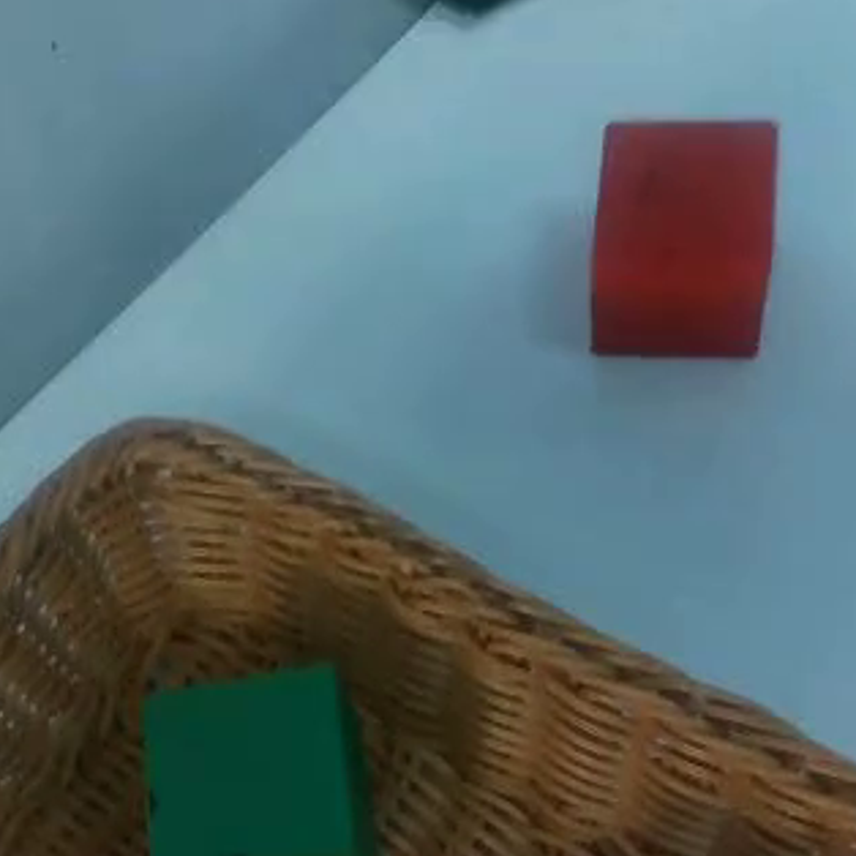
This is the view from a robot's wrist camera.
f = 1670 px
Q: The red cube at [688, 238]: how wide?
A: approximately 4.8 cm
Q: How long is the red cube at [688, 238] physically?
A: approximately 6.7 cm
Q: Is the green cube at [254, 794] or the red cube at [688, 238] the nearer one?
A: the green cube
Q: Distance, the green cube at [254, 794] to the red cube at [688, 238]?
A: approximately 20.1 cm
